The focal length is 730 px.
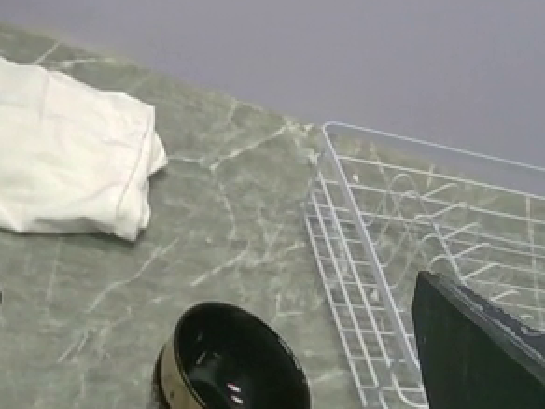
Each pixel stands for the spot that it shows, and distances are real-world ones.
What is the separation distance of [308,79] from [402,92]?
0.12 meters

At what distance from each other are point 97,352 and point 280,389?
0.15 meters

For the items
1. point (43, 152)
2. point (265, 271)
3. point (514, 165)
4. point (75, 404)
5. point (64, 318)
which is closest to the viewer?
point (75, 404)

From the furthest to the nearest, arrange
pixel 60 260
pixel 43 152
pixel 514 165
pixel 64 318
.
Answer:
pixel 514 165 → pixel 43 152 → pixel 60 260 → pixel 64 318

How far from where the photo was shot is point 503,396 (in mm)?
102

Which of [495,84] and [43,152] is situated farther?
[495,84]

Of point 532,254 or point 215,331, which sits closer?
point 215,331

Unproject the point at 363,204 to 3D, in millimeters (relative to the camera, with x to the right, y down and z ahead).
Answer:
(104, 0, 860)

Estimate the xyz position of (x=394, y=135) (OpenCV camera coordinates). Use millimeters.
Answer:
(159, -91, 969)

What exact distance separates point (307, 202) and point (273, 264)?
0.394 ft

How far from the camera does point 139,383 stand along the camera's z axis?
55.9 cm

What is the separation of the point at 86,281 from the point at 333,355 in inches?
8.98

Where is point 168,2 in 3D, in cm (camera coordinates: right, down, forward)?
(-12.2, -23.7, 85.2)

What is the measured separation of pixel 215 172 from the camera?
2.613 feet

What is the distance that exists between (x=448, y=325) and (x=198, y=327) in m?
0.41

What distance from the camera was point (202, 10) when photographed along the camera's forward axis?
0.86 meters

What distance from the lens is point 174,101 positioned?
0.87 metres

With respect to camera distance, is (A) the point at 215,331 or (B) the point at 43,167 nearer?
(A) the point at 215,331

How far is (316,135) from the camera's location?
93.4 cm

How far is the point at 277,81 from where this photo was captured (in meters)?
0.92

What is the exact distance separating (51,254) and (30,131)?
0.13m

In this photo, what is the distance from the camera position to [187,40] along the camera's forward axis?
88.2cm

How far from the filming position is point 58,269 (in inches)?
24.05
